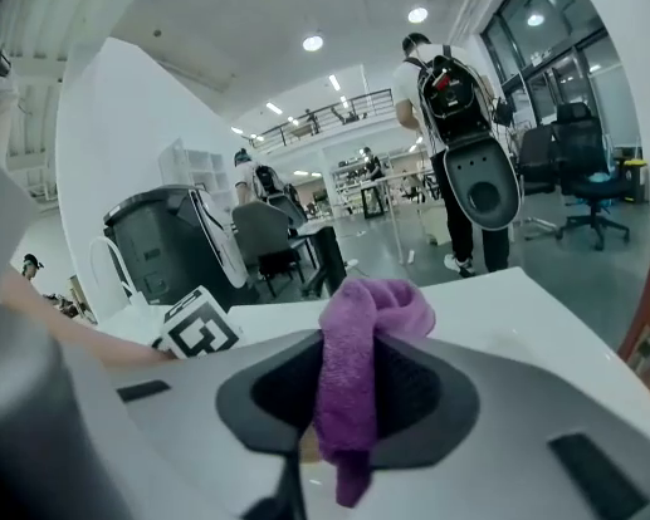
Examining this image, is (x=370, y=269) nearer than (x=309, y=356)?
No

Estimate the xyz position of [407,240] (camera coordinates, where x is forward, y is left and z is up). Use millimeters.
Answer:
(1867, -877, 194)

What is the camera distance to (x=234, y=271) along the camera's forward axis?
1.234 metres

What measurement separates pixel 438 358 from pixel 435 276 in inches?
49.96

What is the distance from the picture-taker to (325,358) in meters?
0.094

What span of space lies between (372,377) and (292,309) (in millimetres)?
368

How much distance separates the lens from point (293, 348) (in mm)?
83

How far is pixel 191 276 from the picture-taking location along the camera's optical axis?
935mm

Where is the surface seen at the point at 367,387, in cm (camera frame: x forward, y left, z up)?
(9.1, -2.1, -6.8)

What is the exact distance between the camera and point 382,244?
6.567ft

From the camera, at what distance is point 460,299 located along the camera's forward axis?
0.920ft

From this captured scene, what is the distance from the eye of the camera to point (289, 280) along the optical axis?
1.761 m

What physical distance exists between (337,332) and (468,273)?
3.952ft

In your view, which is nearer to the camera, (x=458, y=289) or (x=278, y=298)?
(x=458, y=289)

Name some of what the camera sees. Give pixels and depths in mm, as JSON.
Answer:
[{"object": "cloth", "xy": [353, 368], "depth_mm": 91}]

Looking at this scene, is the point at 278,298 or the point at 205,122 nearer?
the point at 278,298

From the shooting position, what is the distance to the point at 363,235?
249.9 cm

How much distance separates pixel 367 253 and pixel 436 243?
0.692m
